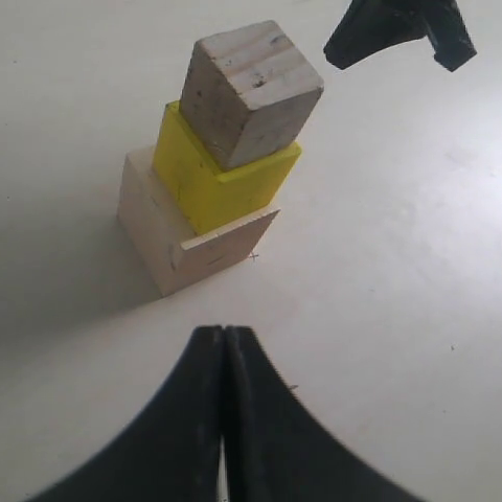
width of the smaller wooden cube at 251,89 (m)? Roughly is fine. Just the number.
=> 0.07
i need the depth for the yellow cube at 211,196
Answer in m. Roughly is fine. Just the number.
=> 0.29
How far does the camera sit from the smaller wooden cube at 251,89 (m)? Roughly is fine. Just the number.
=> 0.24
